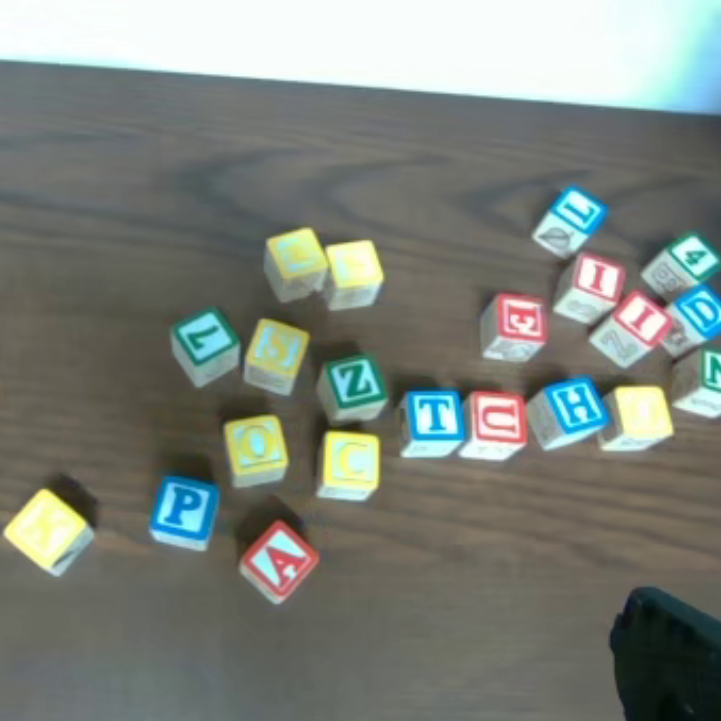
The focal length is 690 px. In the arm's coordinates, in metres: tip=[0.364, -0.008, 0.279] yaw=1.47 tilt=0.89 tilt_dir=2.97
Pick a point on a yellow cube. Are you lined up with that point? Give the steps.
Yellow cube: pixel (256, 447)
Where the gripper would land if lowered straight down: (212, 679)
Offset right in the image ≈ 0.017 m
Offset up in the image ≈ 0.115 m
Image right, in the arm's axes = (cos(yaw), sin(yaw)) = (cos(1.47), sin(1.47)) = (0.101, 0.995)
Image up, in the arm's axes = (-sin(yaw), cos(yaw)) = (-0.995, 0.101)
Move = offset right · image right + offset up · image up = 0.017 · (0.101, 0.995) + 0.115 · (-0.995, 0.101) = (-0.113, 0.029) m
New position = tip + move = (0.364, -0.008) + (-0.113, 0.029) = (0.251, 0.021) m
Distance to move = √((-0.113)² + 0.029²) = 0.117 m
Lined up (within 0.02 m)? 0.117 ≥ 0.02, so no
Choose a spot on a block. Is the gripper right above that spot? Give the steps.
Block: pixel (47, 532)
Where the gripper would land if lowered straight down: (212, 679)
Offset right in the image ≈ -0.086 m
Offset up in the image ≈ 0.067 m
Image right, in the arm's axes = (cos(yaw), sin(yaw)) = (cos(1.47), sin(1.47)) = (0.101, 0.995)
Image up, in the arm's axes = (-sin(yaw), cos(yaw)) = (-0.995, 0.101)
Move = offset right · image right + offset up · image up = -0.086 · (0.101, 0.995) + 0.067 · (-0.995, 0.101) = (-0.075, -0.079) m
New position = tip + move = (0.364, -0.008) + (-0.075, -0.079) = (0.289, -0.087) m
Distance to move = √((-0.075)² + (-0.079)²) = 0.109 m
Lined up (within 0.02 m)? 0.109 ≥ 0.02, so no
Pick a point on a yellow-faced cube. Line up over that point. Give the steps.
Yellow-faced cube: pixel (351, 449)
Where the gripper would land if lowered straight down: (212, 679)
Offset right in the image ≈ 0.070 m
Offset up in the image ≈ 0.116 m
Image right, in the arm's axes = (cos(yaw), sin(yaw)) = (cos(1.47), sin(1.47)) = (0.101, 0.995)
Image up, in the arm's axes = (-sin(yaw), cos(yaw)) = (-0.995, 0.101)
Move = offset right · image right + offset up · image up = 0.070 · (0.101, 0.995) + 0.116 · (-0.995, 0.101) = (-0.108, 0.081) m
New position = tip + move = (0.364, -0.008) + (-0.108, 0.081) = (0.256, 0.073) m
Distance to move = √((-0.108)² + 0.081²) = 0.135 m
Already lined up (within 0.02 m)? 0.135 ≥ 0.02, so no
